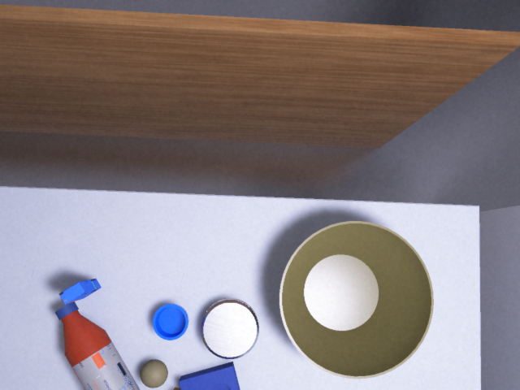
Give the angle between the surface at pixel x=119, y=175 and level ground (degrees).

0

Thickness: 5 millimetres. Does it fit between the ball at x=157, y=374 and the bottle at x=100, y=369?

yes

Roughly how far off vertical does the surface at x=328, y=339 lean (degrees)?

28

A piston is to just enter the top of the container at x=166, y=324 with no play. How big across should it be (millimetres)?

44

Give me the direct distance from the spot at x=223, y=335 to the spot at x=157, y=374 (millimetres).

108

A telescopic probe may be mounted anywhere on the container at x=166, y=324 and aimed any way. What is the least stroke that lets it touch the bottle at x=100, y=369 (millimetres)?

59

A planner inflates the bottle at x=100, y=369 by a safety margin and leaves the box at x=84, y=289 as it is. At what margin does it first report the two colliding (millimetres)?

4

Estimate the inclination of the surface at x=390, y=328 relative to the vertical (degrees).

25

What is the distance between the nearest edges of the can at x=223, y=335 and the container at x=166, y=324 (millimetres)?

19

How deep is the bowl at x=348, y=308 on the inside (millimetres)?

105

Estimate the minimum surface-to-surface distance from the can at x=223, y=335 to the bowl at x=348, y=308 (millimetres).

53

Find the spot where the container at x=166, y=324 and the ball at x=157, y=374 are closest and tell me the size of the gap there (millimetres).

32

